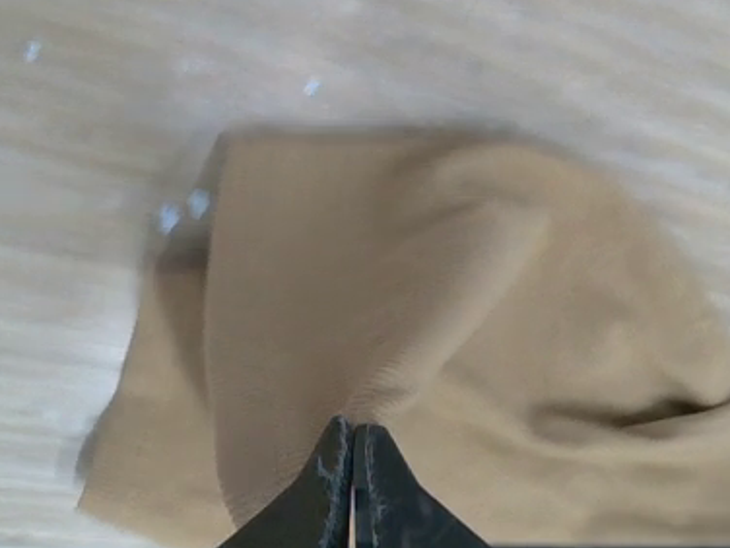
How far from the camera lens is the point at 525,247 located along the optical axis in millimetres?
265

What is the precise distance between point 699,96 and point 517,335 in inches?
4.44

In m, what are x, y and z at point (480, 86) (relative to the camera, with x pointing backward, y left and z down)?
(-0.262, -0.039, -0.062)

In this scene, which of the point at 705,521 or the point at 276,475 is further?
the point at 705,521

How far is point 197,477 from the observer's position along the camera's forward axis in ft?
0.845

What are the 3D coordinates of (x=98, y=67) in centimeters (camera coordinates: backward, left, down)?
(-22.6, 7.7, -5.9)

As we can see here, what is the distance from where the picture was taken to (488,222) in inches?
10.15

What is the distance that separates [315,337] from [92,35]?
11.0cm

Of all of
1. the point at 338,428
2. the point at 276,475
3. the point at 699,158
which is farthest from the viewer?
the point at 699,158

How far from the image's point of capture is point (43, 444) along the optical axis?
24.5cm

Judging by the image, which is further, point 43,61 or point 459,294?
point 459,294

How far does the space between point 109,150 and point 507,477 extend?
185mm

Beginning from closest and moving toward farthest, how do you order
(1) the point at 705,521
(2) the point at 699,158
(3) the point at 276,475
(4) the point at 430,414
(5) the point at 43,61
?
1. (5) the point at 43,61
2. (3) the point at 276,475
3. (4) the point at 430,414
4. (2) the point at 699,158
5. (1) the point at 705,521

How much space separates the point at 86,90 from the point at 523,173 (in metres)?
0.141

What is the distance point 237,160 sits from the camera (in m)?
0.241

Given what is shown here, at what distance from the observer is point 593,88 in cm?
27.5

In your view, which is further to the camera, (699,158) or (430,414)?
(699,158)

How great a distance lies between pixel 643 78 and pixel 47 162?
8.04 inches

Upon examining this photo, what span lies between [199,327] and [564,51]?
15.5 centimetres

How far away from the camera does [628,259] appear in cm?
28.5

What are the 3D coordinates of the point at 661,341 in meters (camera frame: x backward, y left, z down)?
(-0.295, -0.116, 0.026)

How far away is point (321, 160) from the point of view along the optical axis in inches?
9.78

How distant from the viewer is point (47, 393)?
0.242m
